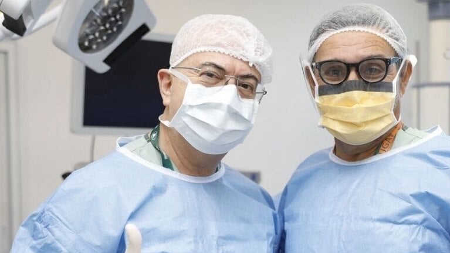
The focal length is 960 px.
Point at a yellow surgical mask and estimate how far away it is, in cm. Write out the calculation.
Location: (357, 110)
Edge pixels: (318, 111), (392, 108)
Size in pixels = √((392 - 318)² + (111 - 108)²) = 74 px
Actual size ≈ 13.6 cm
Depth = focal length × actual size / size in pixels = 960 × 13.6 / 74 = 176.4 cm
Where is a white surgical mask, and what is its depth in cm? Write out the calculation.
Location: (213, 117)
Edge pixels: (159, 118), (251, 126)
Size in pixels = √((251 - 159)² + (126 - 118)²) = 92 px
Actual size ≈ 16.9 cm
Depth = focal length × actual size / size in pixels = 960 × 16.9 / 92 = 176.3 cm
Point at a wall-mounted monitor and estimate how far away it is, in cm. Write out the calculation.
Location: (121, 91)
Edge pixels: (73, 132), (172, 41)
Size in pixels = √((172 - 73)² + (132 - 41)²) = 134 px
Actual size ≈ 36.9 cm
Depth = focal length × actual size / size in pixels = 960 × 36.9 / 134 = 264.4 cm
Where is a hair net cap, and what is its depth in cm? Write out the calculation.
Location: (224, 41)
Edge pixels: (177, 32), (272, 51)
Size in pixels = √((272 - 177)² + (51 - 32)²) = 97 px
Actual size ≈ 17.9 cm
Depth = focal length × actual size / size in pixels = 960 × 17.9 / 97 = 177.2 cm
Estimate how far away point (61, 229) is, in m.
1.617
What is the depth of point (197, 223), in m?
1.732
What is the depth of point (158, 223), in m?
1.686
